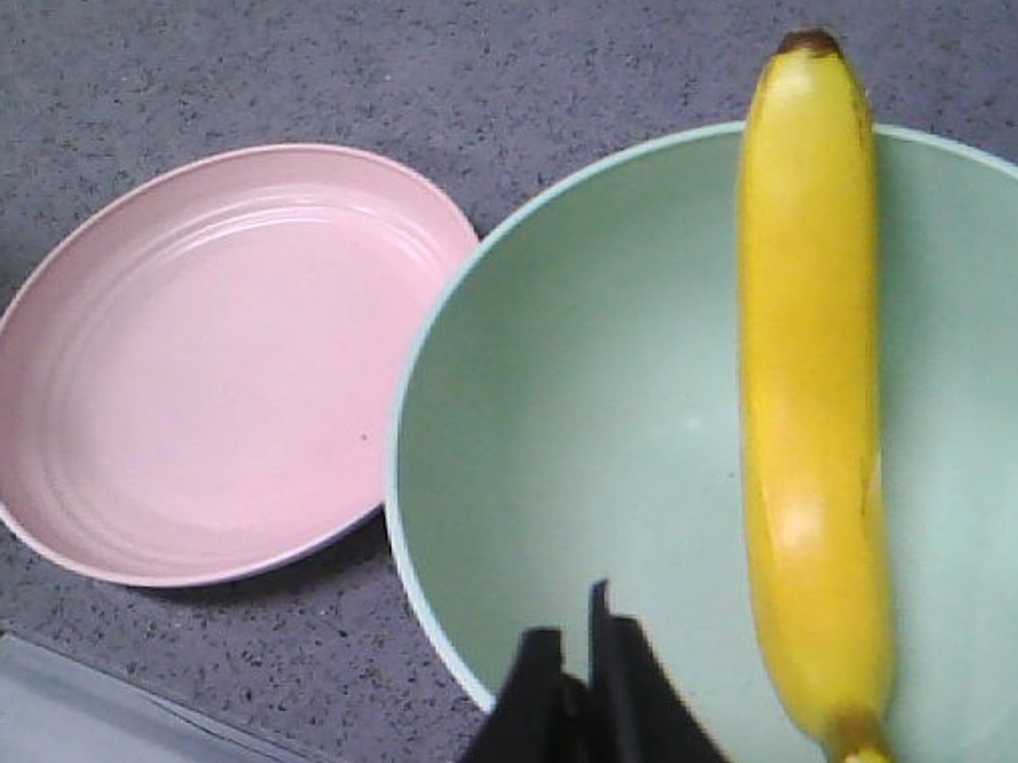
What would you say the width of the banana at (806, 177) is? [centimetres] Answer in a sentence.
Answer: Edge to edge, the banana at (806, 177) spans 3.7 cm.
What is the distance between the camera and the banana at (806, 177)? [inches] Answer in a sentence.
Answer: In this image, the depth of the banana at (806, 177) is roughly 10.2 in.
